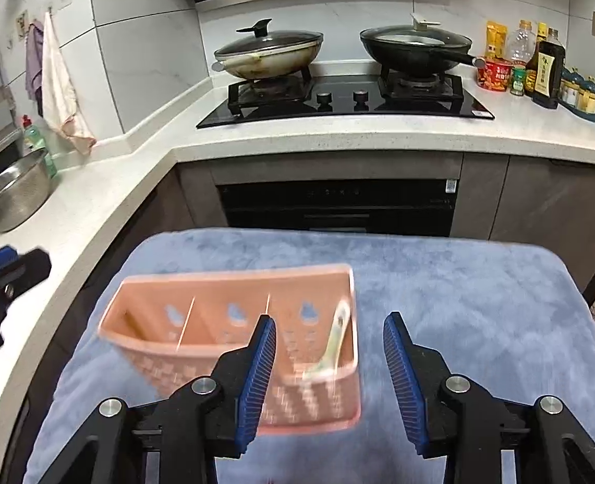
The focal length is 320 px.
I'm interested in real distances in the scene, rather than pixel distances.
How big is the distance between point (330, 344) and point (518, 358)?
202mm

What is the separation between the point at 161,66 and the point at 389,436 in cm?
105.2

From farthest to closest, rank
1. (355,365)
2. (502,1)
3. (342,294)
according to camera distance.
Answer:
(502,1), (342,294), (355,365)

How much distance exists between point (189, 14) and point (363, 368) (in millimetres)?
1226

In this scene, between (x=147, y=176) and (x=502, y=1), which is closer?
(x=147, y=176)

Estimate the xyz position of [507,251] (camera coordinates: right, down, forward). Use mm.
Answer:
(297, 14, 390)

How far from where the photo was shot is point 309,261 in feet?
1.442

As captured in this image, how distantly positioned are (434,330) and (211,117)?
2.515ft

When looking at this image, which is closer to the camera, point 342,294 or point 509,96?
point 342,294

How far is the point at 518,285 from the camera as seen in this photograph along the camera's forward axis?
0.338m

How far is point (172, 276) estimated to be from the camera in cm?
24.1

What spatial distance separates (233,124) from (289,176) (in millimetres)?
201

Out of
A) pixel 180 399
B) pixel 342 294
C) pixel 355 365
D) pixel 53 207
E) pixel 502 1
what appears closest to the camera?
pixel 180 399

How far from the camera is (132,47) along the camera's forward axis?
0.679 metres

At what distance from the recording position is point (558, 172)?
590 mm

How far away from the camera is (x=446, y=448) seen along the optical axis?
2.40 inches

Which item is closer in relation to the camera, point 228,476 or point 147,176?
point 228,476

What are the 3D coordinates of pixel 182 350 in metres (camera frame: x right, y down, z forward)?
(-0.072, 0.066, 0.183)

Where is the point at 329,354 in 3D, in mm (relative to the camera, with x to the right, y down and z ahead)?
(25, 94, 258)

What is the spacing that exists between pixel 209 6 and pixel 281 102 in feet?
1.788

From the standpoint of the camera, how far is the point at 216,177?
0.773m

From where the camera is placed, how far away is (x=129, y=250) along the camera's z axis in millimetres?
579

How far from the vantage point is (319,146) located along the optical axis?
669 millimetres
